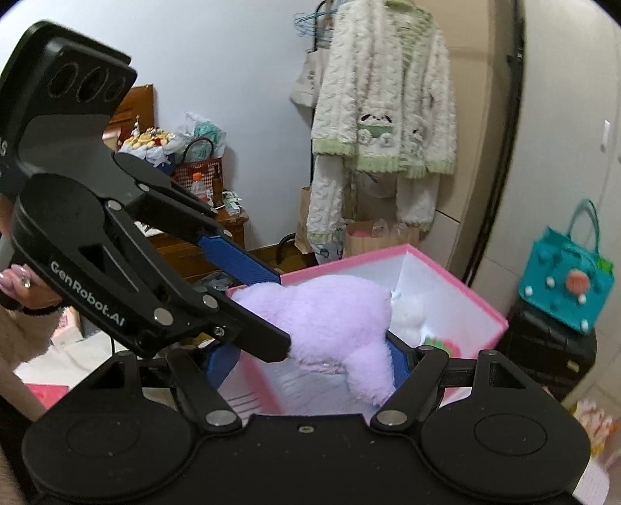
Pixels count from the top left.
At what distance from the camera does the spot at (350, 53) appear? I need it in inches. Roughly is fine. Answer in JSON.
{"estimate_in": 27}

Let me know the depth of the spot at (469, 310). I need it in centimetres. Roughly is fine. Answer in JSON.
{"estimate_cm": 35}

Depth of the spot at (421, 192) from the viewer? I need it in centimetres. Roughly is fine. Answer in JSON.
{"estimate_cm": 112}

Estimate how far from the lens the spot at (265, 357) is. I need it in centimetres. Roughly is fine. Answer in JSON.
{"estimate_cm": 13}

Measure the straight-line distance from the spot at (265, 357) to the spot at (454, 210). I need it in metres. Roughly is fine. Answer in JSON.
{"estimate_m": 1.22}

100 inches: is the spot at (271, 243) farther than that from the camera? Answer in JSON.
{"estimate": false}

